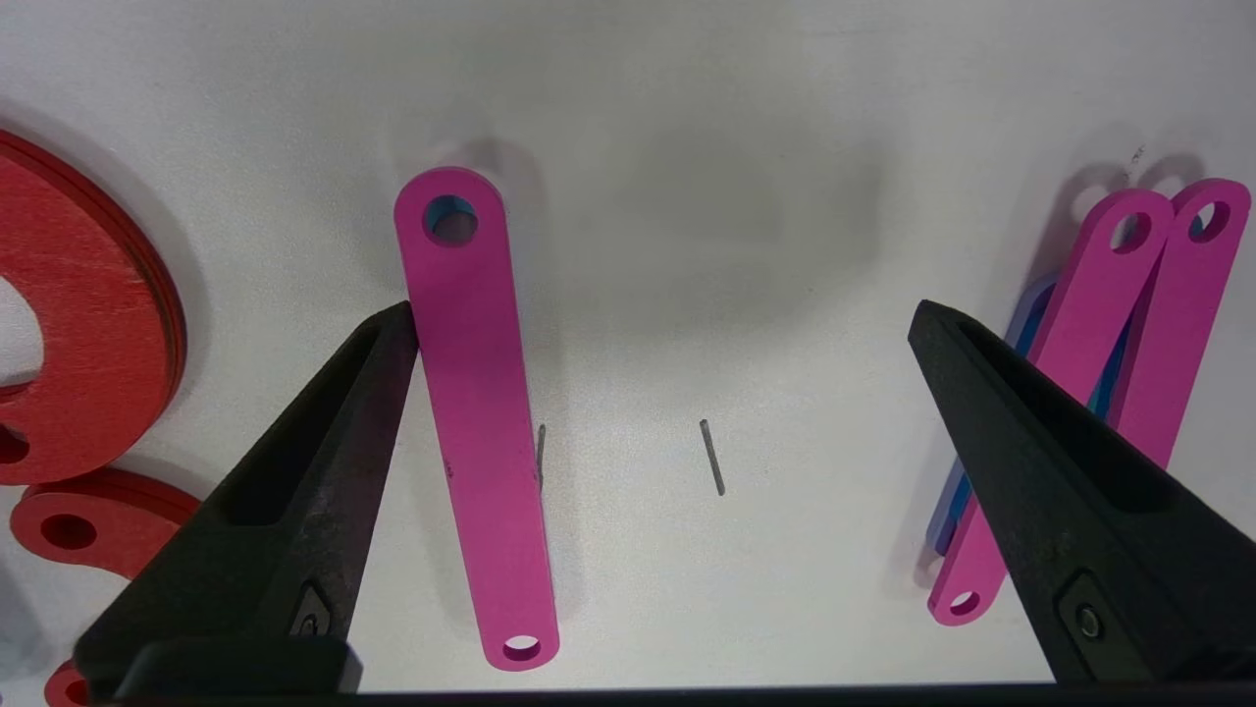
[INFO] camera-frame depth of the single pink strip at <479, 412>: 0.13 metres
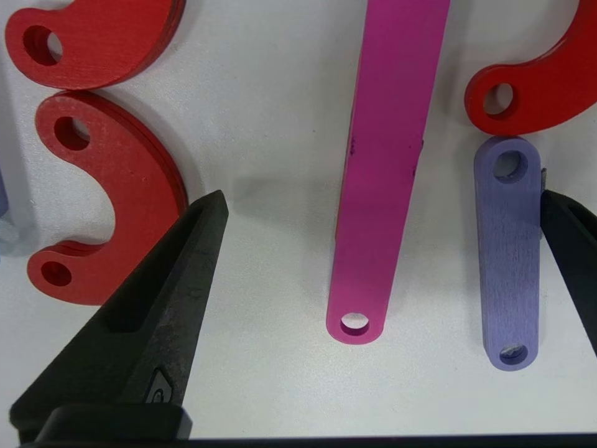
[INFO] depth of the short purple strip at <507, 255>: 0.13 metres
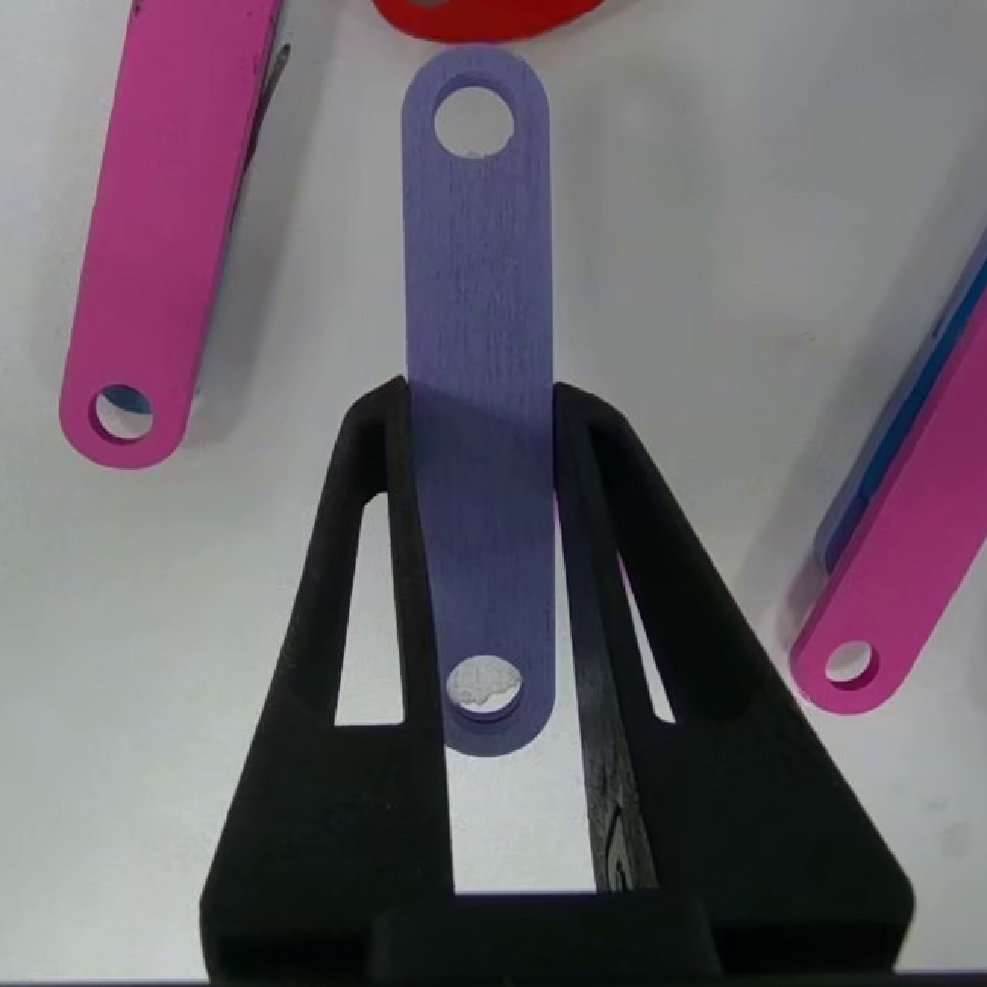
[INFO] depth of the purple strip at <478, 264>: 0.12 metres
